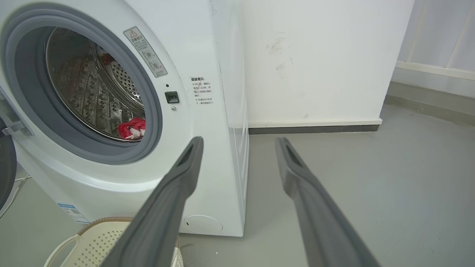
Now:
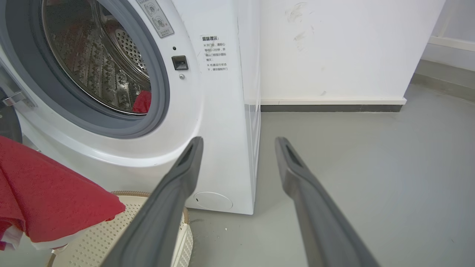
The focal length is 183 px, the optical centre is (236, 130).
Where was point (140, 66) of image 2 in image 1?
[133, 94]
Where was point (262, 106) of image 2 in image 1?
[249, 129]
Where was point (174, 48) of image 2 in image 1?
[167, 85]
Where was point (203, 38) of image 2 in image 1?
[192, 79]
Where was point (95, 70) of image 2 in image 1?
[90, 99]
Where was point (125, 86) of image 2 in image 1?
[118, 114]
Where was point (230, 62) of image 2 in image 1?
[215, 97]
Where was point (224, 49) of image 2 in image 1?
[209, 87]
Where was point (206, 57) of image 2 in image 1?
[194, 93]
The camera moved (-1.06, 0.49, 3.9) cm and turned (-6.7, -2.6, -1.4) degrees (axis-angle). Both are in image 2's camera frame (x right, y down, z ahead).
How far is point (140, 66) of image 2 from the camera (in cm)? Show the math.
Same point in image 1: (133, 94)
Lens distortion: small
Corrected for the turn = (133, 94) rotated by (6.7, 2.6, 1.4) degrees = (142, 70)
Parallax in y = 70 - 66 = 4 px, too small to triangulate
Depth by eye ≈ 73.8 cm
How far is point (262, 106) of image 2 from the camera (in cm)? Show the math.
Same point in image 1: (249, 129)
Lens distortion: small
Corrected for the turn = (249, 129) rotated by (6.7, 2.6, 1.4) degrees = (258, 108)
Parallax in x = 258 - 262 = -4 px, too small to triangulate
Depth by eye ≈ 98.4 cm
